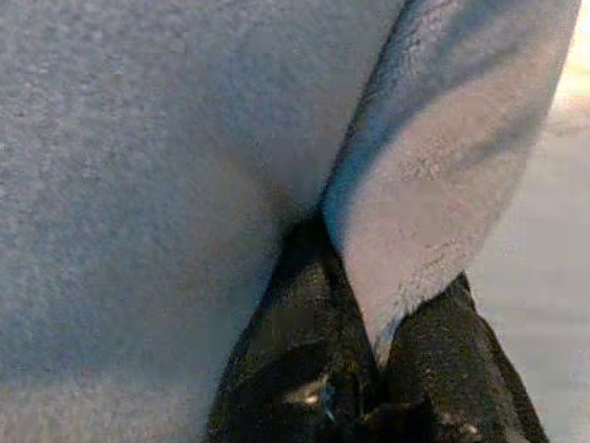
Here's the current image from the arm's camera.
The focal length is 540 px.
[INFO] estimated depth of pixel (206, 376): 3 in.
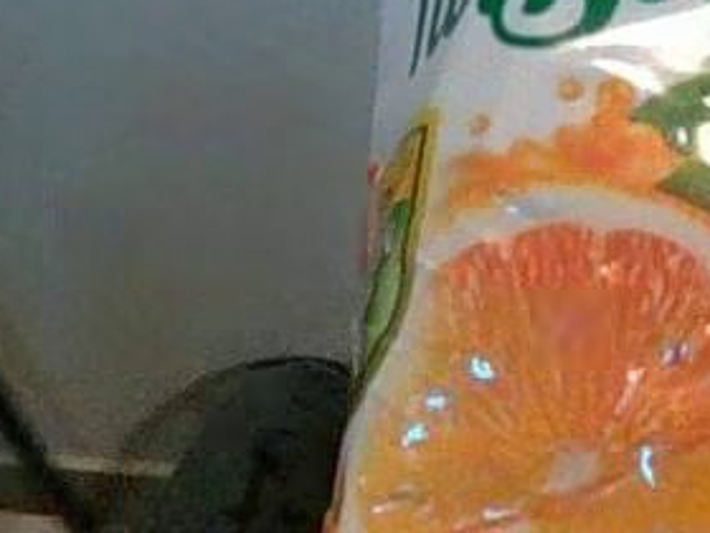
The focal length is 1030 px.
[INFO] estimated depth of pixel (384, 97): 3 in.
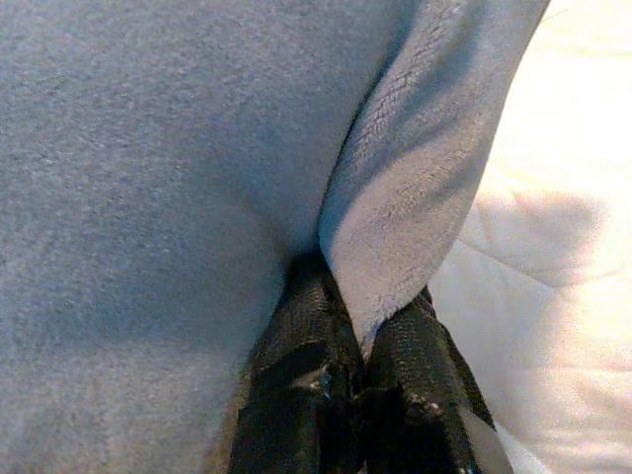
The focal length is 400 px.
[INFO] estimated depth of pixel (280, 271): 3 in.
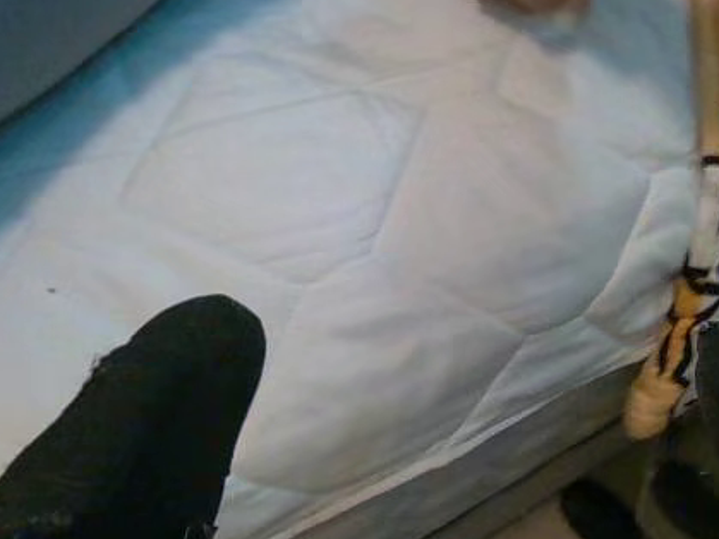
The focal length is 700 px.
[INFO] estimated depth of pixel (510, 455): 17 in.
